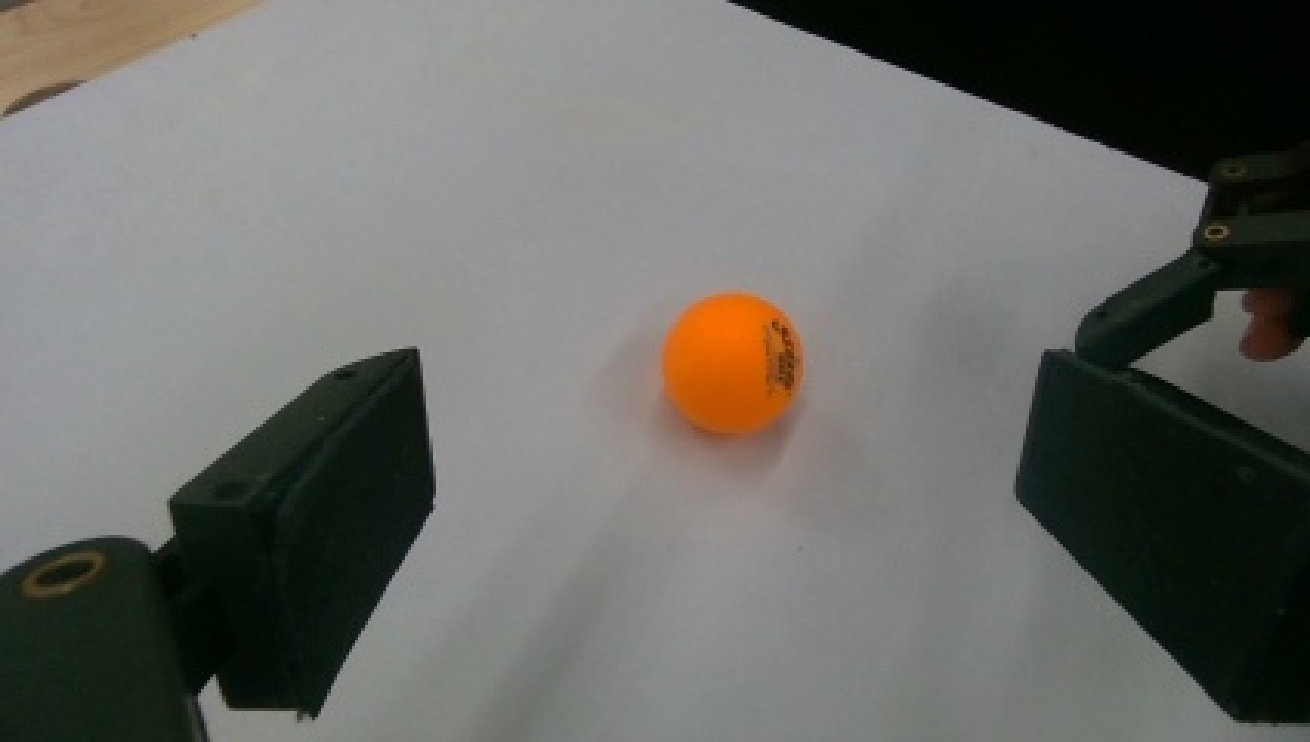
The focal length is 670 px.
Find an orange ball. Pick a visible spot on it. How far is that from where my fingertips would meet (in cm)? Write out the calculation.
Where the fingertips would meet: at (715, 409), depth ≈ 11.2 cm
Orange ball: at (736, 363), depth ≈ 17.6 cm
Ahead = object depth - fingertip depth = 17.6 - 11.2 = 6.4 cm
Right of the fingertips ≈ 1.2 cm
Down from the fingertips ≈ -0.8 cm
Distance = √(ahead² + right² + down²) = √(6.4² + 1.2² + (-0.8)²) = 6.6 cm
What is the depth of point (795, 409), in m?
0.212
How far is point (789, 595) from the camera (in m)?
0.176
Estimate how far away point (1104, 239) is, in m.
0.283
